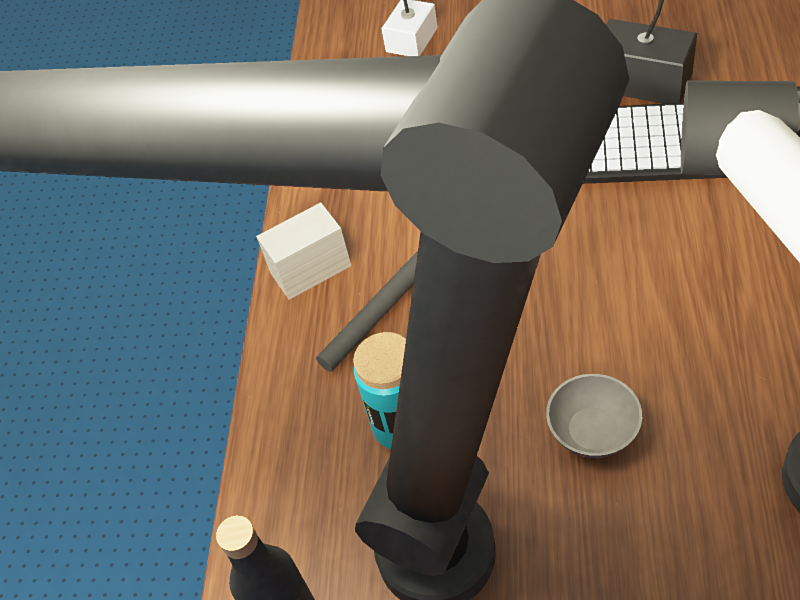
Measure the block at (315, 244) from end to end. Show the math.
True size ≈ 9.8 cm
Edges: (270, 269), (341, 231)
Apparent size = √((341 - 270)² + (269 - 231)²) = 81 px
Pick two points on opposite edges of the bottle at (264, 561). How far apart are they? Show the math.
True size ≈ 5.3 cm
Edges: (229, 582), (284, 551)
Apparent size = √((284 - 229)² + (582 - 551)²) = 63 px
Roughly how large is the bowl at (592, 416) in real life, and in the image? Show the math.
True size ≈ 9.8 cm
Edges: (546, 416), (641, 416)
Apparent size = 641 - 546 = 95 px
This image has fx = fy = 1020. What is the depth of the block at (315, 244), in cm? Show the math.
Distance = focal length · true size / apparent size = 1020 · 9.8 / 81 = 123.4 cm
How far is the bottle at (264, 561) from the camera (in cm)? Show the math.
Distance = focal length · true size / apparent size = 1020 · 5.3 / 63 = 85.8 cm
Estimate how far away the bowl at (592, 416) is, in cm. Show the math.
Distance = focal length · true size / apparent size = 1020 · 9.8 / 95 = 105.2 cm
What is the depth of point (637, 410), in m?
1.061
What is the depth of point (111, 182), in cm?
247.6
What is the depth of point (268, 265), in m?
1.264
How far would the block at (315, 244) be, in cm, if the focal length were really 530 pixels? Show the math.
Distance = focal length · true size / apparent size = 530 · 9.8 / 81 = 64.1 cm
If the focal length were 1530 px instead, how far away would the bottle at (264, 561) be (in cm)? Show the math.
Distance = focal length · true size / apparent size = 1530 · 5.3 / 63 = 128.7 cm
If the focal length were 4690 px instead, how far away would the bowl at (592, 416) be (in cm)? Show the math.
Distance = focal length · true size / apparent size = 4690 · 9.8 / 95 = 483.8 cm
